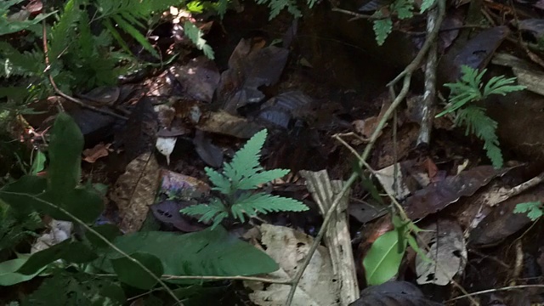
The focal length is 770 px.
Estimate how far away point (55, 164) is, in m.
0.561
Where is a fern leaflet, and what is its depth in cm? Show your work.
Pixel: (263, 205)
Endpoints: (230, 207), (306, 206)
Size in the image = sqrt((306 - 230)^2 + (207 - 206)^2) = 76 px
Actual size: about 6.3 cm
Depth = focal length * actual size / size in the image = 770 * 6.3 / 76 = 63.8 cm
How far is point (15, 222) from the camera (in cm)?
68.3
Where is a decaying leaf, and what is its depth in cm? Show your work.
Pixel: (136, 191)
Endpoints: (124, 231), (148, 152)
Size in the image = sqrt((148 - 124)^2 + (231 - 152)^2) = 83 px
Actual size: about 8.2 cm
Depth = focal length * actual size / size in the image = 770 * 8.2 / 83 = 76.1 cm
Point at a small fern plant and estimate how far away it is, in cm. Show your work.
Pixel: (243, 189)
Endpoints: (187, 214), (287, 170)
Size in the image = sqrt((287 - 187)^2 + (214 - 170)^2) = 109 px
Actual size: about 9.2 cm
Depth = focal length * actual size / size in the image = 770 * 9.2 / 109 = 65.0 cm
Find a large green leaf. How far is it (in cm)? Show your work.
Pixel: (198, 253)
Endpoints: (115, 243), (276, 263)
Size in the image = sqrt((276 - 115)^2 + (263 - 243)^2) = 162 px
Actual size: about 13.1 cm
Depth = focal length * actual size / size in the image = 770 * 13.1 / 162 = 62.3 cm
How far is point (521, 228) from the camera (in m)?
0.652
